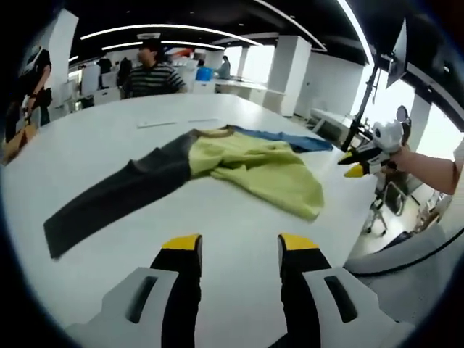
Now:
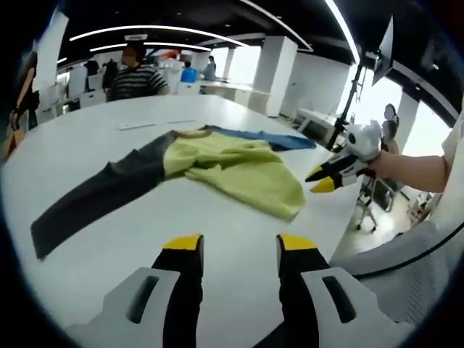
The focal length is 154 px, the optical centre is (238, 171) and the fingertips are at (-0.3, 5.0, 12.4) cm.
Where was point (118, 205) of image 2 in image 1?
[144, 203]
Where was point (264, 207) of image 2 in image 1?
[288, 207]
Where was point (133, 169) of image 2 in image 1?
[158, 167]
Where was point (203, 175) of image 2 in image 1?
[229, 174]
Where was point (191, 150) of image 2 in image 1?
[216, 150]
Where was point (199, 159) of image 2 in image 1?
[225, 159]
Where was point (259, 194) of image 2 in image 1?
[284, 195]
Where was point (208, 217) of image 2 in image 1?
[235, 216]
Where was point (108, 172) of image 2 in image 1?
[130, 170]
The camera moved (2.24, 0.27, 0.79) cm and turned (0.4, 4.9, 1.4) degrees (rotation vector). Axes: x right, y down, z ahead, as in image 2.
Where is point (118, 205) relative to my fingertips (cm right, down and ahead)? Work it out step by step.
Match in image 1: (144, 203)
Lens distortion: too large to triangulate
Depth ≈ 17.3 cm
Right of the camera ≈ -17.8 cm
Down from the camera ≈ 5.0 cm
From the fingertips = (right, down, depth) - fingertips = (-17.8, 5.0, 17.3) - (-0.3, 5.0, 12.4) = (-17.5, 0.0, 4.9) cm
If I closed now, would that point be between the fingertips? no
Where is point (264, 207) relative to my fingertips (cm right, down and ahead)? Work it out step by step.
Match in image 1: (288, 207)
Lens distortion: too large to triangulate
Depth ≈ 24.7 cm
Right of the camera = (x - centre x) · depth / focal length = (264 - 238) · 24.7 / 154 = 4.2 cm
Down from the camera = (y - centre y) · depth / focal length = (207 - 171) · 24.7 / 154 = 5.8 cm
From the fingertips = (right, down, depth) - fingertips = (4.2, 5.8, 24.7) - (-0.3, 5.0, 12.4) = (4.5, 0.8, 12.3) cm
If I closed now, would that point be between the fingertips? no
